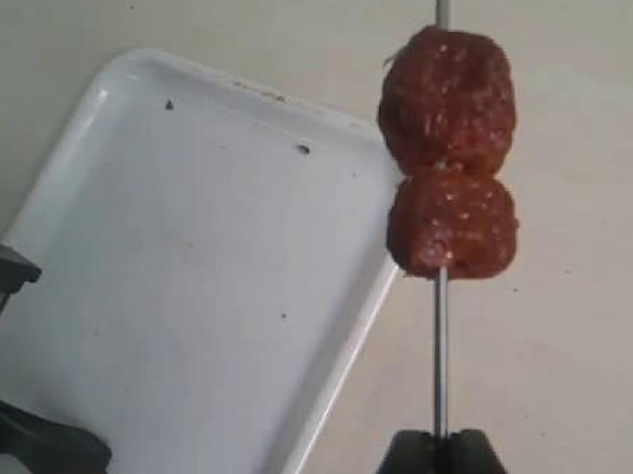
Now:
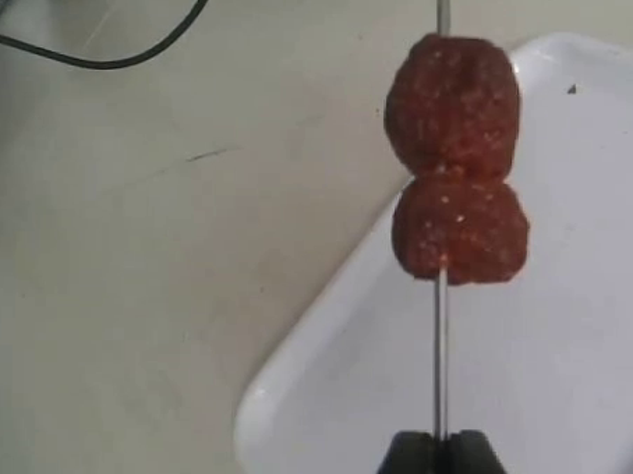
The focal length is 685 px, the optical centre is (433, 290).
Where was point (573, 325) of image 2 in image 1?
[207, 336]
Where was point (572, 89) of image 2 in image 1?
[168, 105]
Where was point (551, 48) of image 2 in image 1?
[136, 67]
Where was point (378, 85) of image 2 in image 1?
out of view
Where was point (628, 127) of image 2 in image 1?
[223, 142]
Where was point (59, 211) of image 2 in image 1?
out of view
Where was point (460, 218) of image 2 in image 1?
moved
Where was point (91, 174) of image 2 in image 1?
out of view
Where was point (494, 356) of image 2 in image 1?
[140, 379]
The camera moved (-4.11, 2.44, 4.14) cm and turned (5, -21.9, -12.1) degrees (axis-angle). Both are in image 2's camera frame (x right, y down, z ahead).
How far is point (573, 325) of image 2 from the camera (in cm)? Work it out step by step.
Same point in image 1: (207, 336)
Lens distortion: small
With the camera's turn undone = (207, 336) rotated by (-5, 21.9, 12.1) degrees = (464, 374)
Disparity in x = 464 - 573 = -109 px
Pixels from centre = 464 - 433 = 31 px
Depth = (focal length · move right - pixels from centre · move ahead) / disparity = (685 · (-4.11) - 31 · 4.14) / (-109) = (-2815.35 - 128.34) / (-109) = -2943.69 / (-109) = 27.0 cm
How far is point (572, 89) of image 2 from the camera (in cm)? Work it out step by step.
Same point in image 1: (168, 105)
Lens distortion: small
With the camera's turn undone = (168, 105) rotated by (-5, 21.9, 12.1) degrees = (477, 156)
Disparity in x = 477 - 572 = -95 px
Pixels from centre = 477 - 433 = 44 px
Depth = (focal length · move right - pixels from centre · move ahead) / disparity = (685 · (-4.11) - 44 · 4.14) / (-95) = (-2815.35 - 182.16) / (-95) = -2997.51 / (-95) = 31.6 cm
